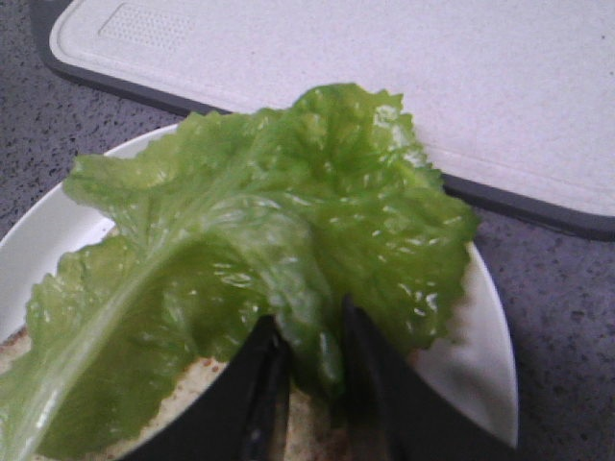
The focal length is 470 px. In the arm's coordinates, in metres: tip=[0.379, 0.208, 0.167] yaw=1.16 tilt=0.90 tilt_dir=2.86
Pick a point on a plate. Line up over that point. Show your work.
Plate: at (468, 367)
Going straight down, the gripper lands at: (316, 349)
Error right in the picture ≈ 0.039 m
Error up in the picture ≈ 0.001 m
Picture right, in the arm's axes = (cos(yaw), sin(yaw)) = (cos(1.16), sin(1.16)) = (0.399, 0.917)
Picture up, in the arm's axes = (-sin(yaw), cos(yaw)) = (-0.917, 0.399)
Move = error right × picture right + error up × picture up = 0.039 × (0.399, 0.917) + 0.001 × (-0.917, 0.399) = (0.015, 0.036) m
New position = tip + move = (0.379, 0.208) + (0.015, 0.036) = (0.394, 0.244) m
Length of the move = √(0.015² + 0.036²) = 0.039 m
Lined up to begin with (within 0.02 m)? 0.039 ≥ 0.02, so no
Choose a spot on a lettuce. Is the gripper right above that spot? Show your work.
Lettuce: at (265, 211)
Going straight down, the gripper lands at: (316, 349)
Error right in the picture ≈ -0.009 m
Error up in the picture ≈ 0.031 m
Picture right, in the arm's axes = (cos(yaw), sin(yaw)) = (cos(1.16), sin(1.16)) = (0.399, 0.917)
Picture up, in the arm's axes = (-sin(yaw), cos(yaw)) = (-0.917, 0.399)
Move = error right × picture right + error up × picture up = -0.009 × (0.399, 0.917) + 0.031 × (-0.917, 0.399) = (-0.032, 0.004) m
New position = tip + move = (0.379, 0.208) + (-0.032, 0.004) = (0.347, 0.212) m
Length of the move = √((-0.032)² + 0.004²) = 0.032 m
Lined up (within 0.02 m)? 0.032 ≥ 0.02, so no
